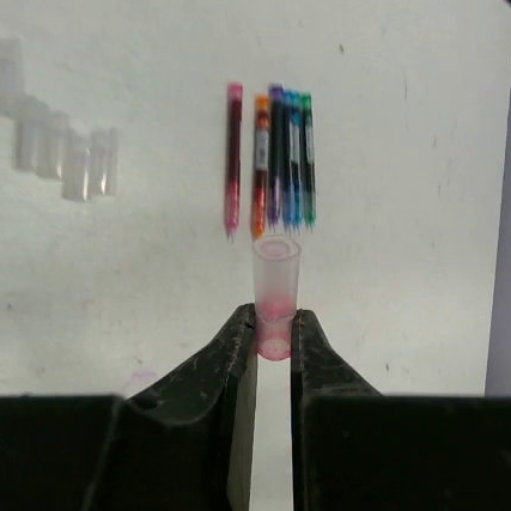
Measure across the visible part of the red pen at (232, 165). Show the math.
Real size ≈ 11.9 cm
Edges: (231, 236), (235, 83)
Size in pixels = sqrt((235 - 231)^2 + (236 - 83)^2) = 153 px
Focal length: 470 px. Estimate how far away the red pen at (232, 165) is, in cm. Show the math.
Distance from the camera = focal length * real size / size in pixels = 470 * 11.9 / 153 = 36.6 cm
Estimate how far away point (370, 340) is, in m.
0.525
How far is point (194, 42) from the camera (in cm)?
34.2
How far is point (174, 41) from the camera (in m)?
0.330
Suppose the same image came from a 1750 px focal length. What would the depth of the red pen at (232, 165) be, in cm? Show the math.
Distance from the camera = focal length * real size / size in pixels = 1750 * 11.9 / 153 = 136.1 cm
